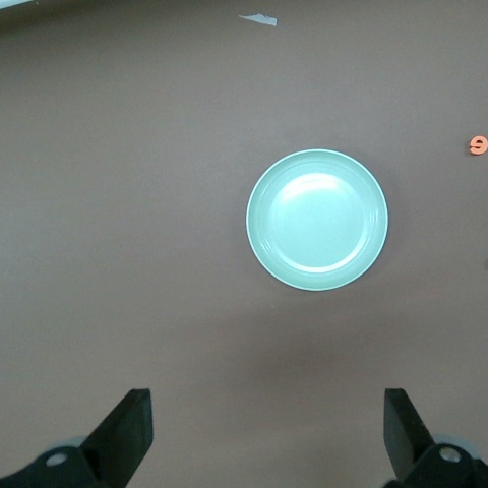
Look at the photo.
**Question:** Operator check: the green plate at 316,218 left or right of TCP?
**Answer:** right

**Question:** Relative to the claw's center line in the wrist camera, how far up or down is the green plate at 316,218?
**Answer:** 7.0 cm up

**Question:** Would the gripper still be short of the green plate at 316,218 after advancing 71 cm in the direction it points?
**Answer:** no

